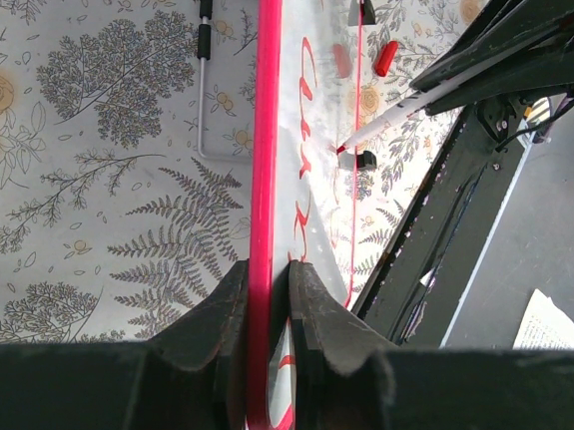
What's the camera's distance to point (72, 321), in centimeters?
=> 29.7 centimeters.
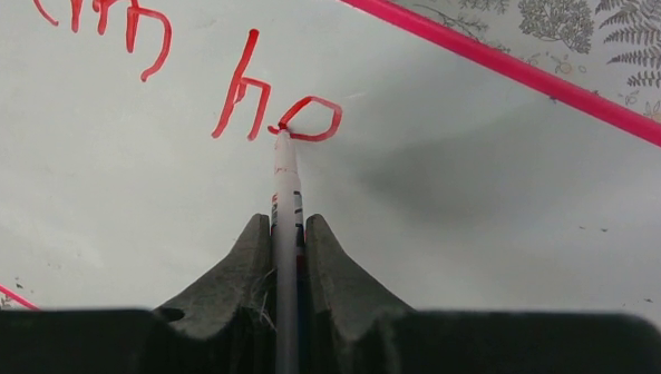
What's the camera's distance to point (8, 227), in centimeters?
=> 29.1 centimeters.
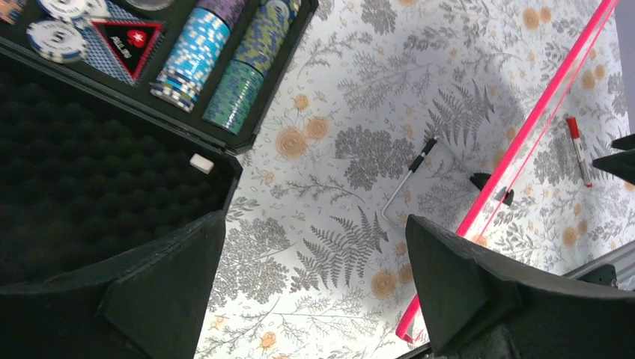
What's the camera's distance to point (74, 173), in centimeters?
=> 26.1 centimeters.
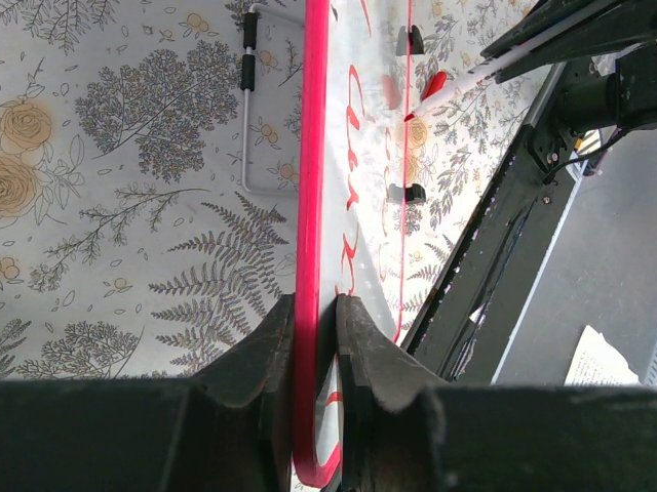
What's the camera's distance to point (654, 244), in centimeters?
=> 72.8 centimeters.
